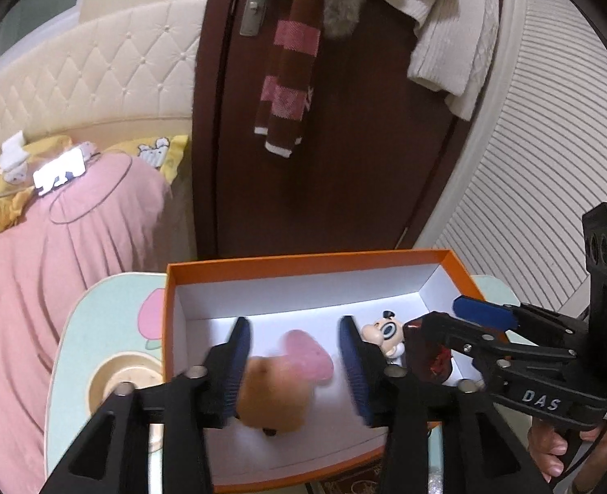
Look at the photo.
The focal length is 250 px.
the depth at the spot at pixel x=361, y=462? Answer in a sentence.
Seen from the camera, the spot at pixel x=361, y=462 lies at a depth of 3.3 inches.
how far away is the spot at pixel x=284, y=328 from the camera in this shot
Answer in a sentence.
The distance between the lens and the spot at pixel x=284, y=328 is 7.7 inches.
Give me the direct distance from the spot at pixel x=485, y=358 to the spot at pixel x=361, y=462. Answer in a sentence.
The distance from the spot at pixel x=485, y=358 to the spot at pixel x=361, y=462 is 3.1 inches.
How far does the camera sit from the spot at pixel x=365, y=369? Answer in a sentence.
Measured from the camera, the spot at pixel x=365, y=369 is 2.9 inches away.
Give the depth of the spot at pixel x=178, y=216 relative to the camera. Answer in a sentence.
Judging by eye, the spot at pixel x=178, y=216 is 24.0 inches from the camera.
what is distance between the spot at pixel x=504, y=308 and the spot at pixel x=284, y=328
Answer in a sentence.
From the spot at pixel x=504, y=308 to the spot at pixel x=284, y=328 it is 6.9 inches.
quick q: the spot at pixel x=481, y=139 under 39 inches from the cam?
Yes.
